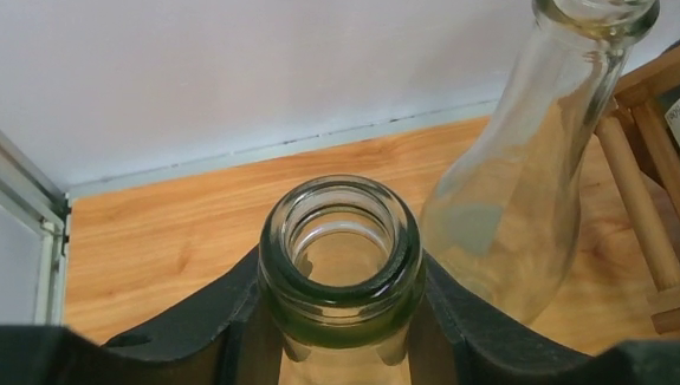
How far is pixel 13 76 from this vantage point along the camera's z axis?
0.368 m

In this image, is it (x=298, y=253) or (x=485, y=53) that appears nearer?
(x=298, y=253)

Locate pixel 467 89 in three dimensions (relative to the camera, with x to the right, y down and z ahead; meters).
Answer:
(0.122, -0.099, 0.485)

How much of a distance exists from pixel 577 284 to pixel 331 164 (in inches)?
8.86

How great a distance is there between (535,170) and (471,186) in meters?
0.030

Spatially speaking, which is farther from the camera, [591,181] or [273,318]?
[591,181]

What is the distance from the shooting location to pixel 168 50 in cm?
37.6

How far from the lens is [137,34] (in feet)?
1.178

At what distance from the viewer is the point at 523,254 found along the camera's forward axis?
0.233 metres

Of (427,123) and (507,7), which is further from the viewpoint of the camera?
(427,123)

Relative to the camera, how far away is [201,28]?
0.366 m

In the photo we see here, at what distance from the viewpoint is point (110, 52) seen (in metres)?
0.367

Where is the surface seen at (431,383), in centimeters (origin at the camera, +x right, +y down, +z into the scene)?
(1.7, 3.5, 9.3)

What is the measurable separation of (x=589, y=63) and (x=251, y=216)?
1.105 ft

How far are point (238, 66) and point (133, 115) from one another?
0.100 metres

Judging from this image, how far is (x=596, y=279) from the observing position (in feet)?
1.278

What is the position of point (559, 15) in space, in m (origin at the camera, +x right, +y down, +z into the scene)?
(0.059, -0.047, 0.133)

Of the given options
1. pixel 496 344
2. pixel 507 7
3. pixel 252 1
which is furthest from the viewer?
pixel 507 7

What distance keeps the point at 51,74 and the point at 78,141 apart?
0.077 metres

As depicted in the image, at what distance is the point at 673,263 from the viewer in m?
0.223

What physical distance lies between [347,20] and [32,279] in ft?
1.139

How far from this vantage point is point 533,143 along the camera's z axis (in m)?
0.177

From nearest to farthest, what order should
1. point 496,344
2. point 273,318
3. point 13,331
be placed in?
point 13,331 < point 496,344 < point 273,318
